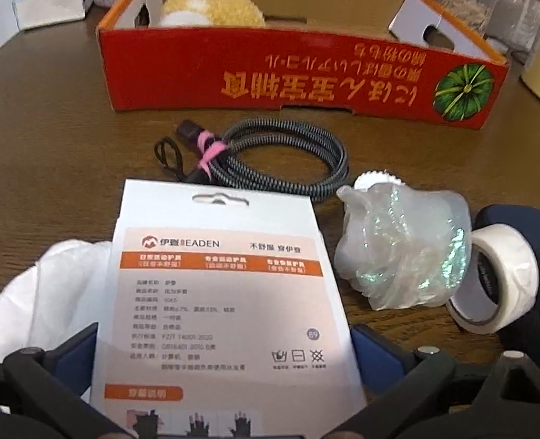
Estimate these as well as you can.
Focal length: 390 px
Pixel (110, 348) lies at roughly 117 mm from the camera.
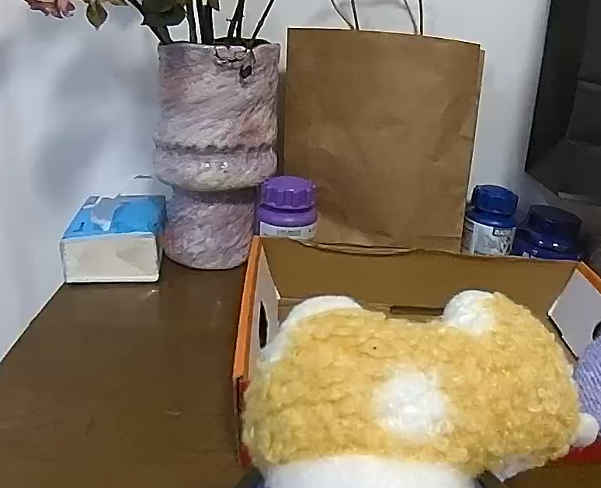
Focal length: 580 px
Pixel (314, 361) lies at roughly 133 mm from the camera.
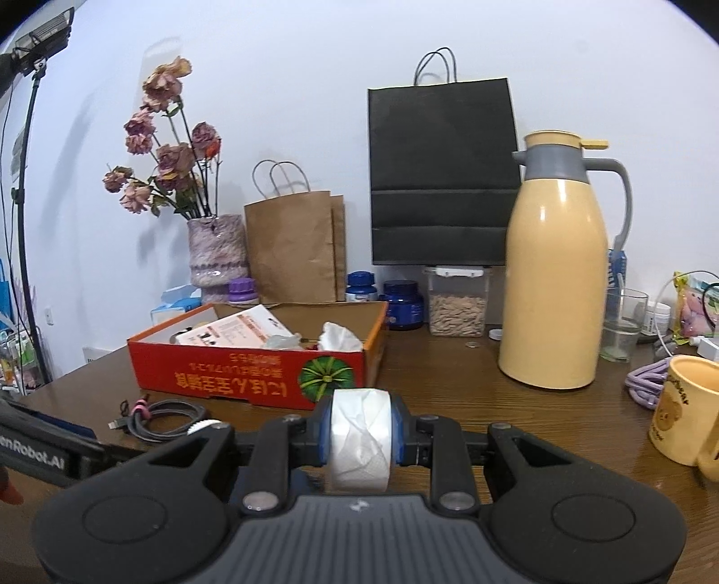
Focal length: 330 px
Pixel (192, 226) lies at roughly 623 mm from the camera.
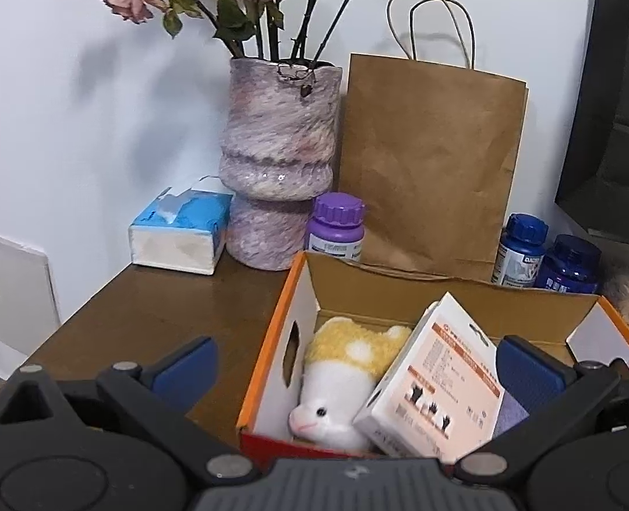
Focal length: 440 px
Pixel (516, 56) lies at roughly 457 mm from the camera.
